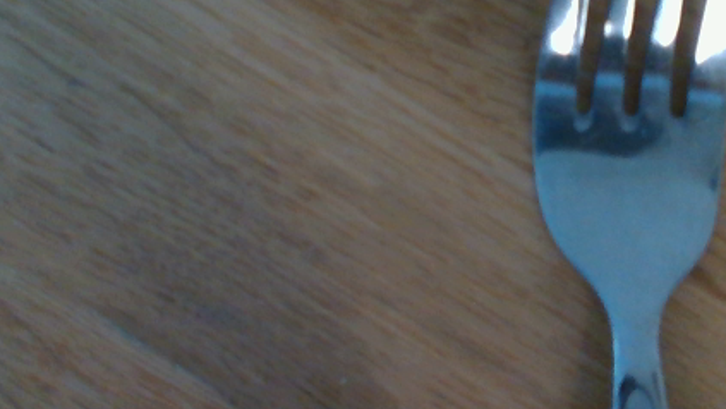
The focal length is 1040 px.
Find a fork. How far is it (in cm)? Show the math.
Pixel: (639, 165)
Endpoints: (537, 173), (717, 193)
Apparent span = √((717 − 537)² + (193 − 173)²) = 181 px
Physical span ≈ 2.5 cm
Distance = focal length × physical span ÷ apparent span = 1040 × 2.5 ÷ 181 = 14.4 cm
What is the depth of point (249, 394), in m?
0.15
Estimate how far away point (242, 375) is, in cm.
14.7
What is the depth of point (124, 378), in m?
0.15
